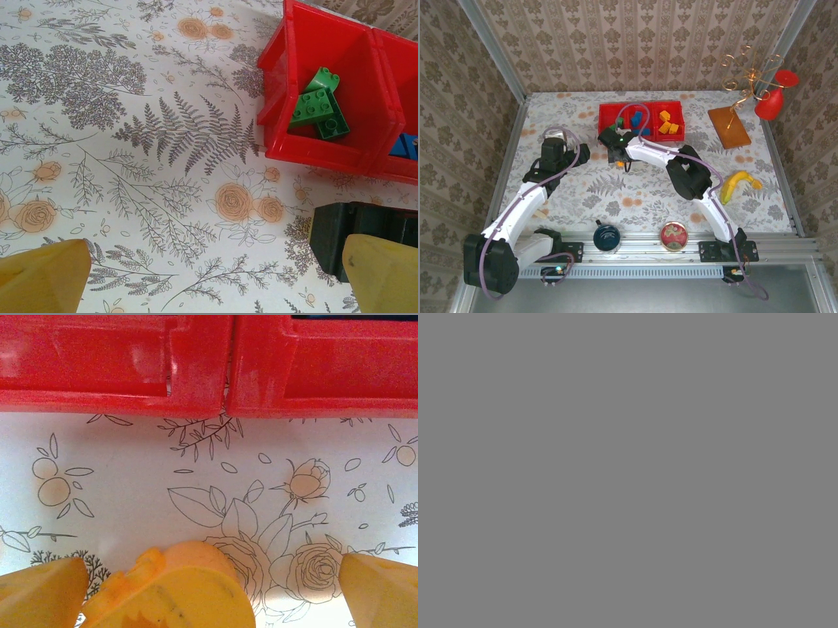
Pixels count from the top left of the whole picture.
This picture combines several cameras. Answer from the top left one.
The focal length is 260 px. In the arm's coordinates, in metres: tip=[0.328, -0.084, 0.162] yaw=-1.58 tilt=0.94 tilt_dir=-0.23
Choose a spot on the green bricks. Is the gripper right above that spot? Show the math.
Green bricks: at (320, 108)
Going straight down, the gripper lands at: (167, 268)
Error right in the image ≈ 0.155 m
Error up in the image ≈ 0.165 m
Image right, in the arm's axes = (cos(yaw), sin(yaw)) = (cos(-1.58), sin(-1.58)) = (-0.009, -1.000)
Image up, in the arm's axes = (-sin(yaw), cos(yaw)) = (1.000, -0.009)
Move = error right · image right + error up · image up = 0.155 · (-0.009, -1.000) + 0.165 · (1.000, -0.009) = (0.164, -0.156) m
Target = tip + move = (0.328, -0.084) + (0.164, -0.156) = (0.492, -0.240) m
Length of the move = √(0.164² + (-0.156)²) = 0.226 m
Lined up (within 0.02 m)? 0.226 ≥ 0.02, so no
